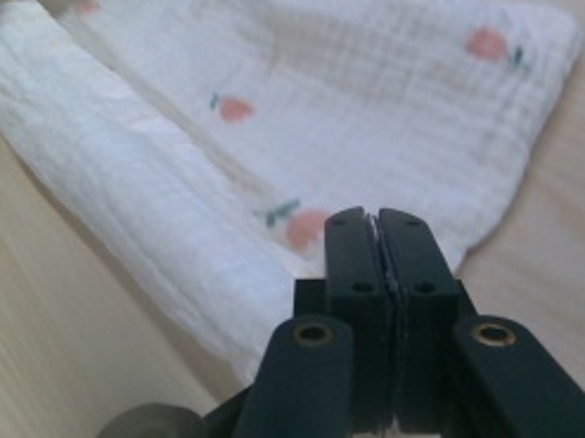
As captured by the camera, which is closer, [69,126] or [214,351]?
[214,351]

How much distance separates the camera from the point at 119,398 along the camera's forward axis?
16.1 cm

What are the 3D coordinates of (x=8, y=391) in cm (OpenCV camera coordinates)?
(-9.2, 5.6, 17.2)

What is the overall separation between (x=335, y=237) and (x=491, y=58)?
15.4cm

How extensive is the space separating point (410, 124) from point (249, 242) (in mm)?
80

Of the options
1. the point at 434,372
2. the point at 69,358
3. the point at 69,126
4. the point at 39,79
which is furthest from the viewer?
the point at 39,79

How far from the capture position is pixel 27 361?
177 millimetres

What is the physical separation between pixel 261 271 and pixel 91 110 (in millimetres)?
125

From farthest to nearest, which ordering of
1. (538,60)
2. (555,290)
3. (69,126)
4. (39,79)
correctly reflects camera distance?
(39,79)
(69,126)
(538,60)
(555,290)

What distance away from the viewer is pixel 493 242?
162mm

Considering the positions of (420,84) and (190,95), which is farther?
(190,95)

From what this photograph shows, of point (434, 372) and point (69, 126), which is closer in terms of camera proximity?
point (434, 372)

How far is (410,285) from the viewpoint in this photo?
80mm

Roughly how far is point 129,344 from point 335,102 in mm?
123

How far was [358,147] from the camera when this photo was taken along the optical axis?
199mm

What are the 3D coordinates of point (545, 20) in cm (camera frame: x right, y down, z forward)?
(11.1, -8.7, 21.7)

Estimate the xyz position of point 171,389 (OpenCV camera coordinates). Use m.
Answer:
(-0.037, 0.052, 0.159)

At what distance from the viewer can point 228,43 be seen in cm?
25.9

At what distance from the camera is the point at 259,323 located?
0.476 ft

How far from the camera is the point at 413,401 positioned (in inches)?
3.09

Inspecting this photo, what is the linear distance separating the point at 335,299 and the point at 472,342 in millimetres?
21

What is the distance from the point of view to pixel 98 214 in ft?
0.666

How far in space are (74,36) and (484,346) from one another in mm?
295
